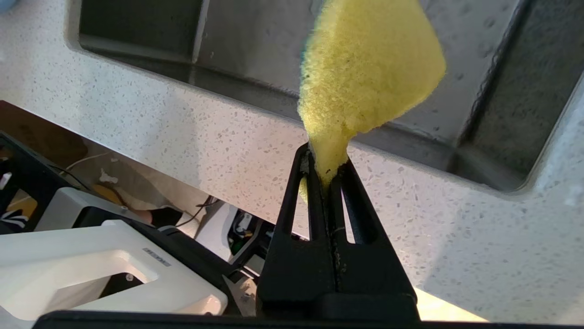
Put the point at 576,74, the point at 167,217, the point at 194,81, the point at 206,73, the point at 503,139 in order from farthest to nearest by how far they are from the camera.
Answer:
the point at 167,217, the point at 206,73, the point at 194,81, the point at 503,139, the point at 576,74

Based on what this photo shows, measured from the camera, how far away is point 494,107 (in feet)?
1.127

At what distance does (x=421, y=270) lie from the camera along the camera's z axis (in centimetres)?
24.4

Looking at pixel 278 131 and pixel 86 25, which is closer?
pixel 278 131

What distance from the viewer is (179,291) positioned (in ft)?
1.028

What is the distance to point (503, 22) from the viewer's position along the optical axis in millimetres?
373

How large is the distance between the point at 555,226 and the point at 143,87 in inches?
15.39

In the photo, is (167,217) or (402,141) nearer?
(402,141)

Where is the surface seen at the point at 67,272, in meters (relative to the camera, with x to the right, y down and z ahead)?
(-0.214, 0.104, 0.278)

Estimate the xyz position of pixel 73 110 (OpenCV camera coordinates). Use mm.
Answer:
(-267, -65, 359)

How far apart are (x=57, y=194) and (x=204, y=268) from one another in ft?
0.743

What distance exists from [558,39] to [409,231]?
21.4 centimetres

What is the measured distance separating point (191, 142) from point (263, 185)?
0.091 metres

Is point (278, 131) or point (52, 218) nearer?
point (278, 131)

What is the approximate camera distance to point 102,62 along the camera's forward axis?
334 millimetres

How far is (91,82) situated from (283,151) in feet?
0.823

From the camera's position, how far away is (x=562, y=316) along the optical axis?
21.6cm

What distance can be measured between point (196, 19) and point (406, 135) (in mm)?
424

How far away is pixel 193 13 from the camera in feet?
1.737

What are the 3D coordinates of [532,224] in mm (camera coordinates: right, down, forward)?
(178, 45, 213)

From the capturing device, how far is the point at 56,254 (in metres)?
0.265

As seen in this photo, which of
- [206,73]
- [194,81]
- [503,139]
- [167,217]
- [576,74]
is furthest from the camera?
[167,217]

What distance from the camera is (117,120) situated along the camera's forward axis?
338 mm
